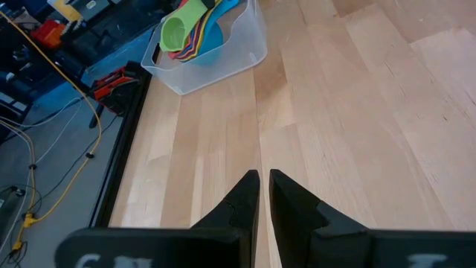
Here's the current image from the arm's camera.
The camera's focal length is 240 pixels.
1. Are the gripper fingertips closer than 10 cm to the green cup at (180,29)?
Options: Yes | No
No
